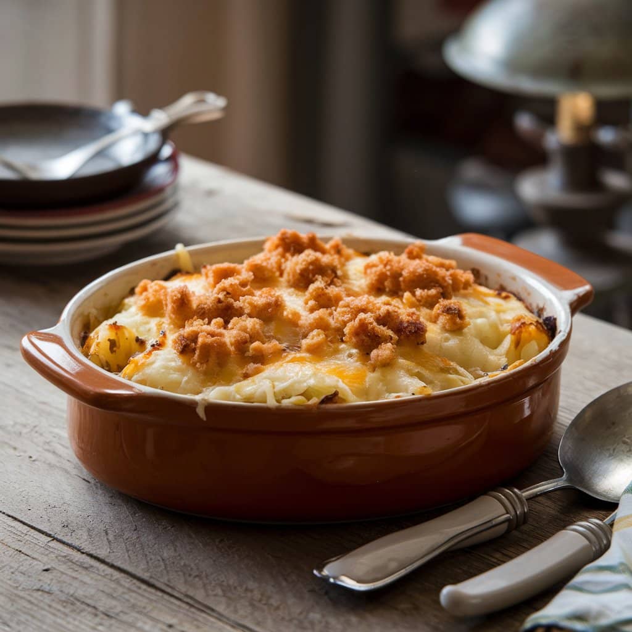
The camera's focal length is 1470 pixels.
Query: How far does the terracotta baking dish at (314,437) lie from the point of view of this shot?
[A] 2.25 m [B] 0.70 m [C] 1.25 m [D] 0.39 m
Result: B
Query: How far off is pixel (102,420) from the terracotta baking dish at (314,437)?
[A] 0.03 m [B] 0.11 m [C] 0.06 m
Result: B
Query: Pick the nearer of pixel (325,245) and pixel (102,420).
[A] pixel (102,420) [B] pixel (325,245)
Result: A
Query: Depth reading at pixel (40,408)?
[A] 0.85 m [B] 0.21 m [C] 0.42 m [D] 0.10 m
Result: A
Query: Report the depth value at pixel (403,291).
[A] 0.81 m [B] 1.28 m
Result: A
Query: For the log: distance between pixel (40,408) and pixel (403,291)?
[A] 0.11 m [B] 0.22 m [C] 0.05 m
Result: B
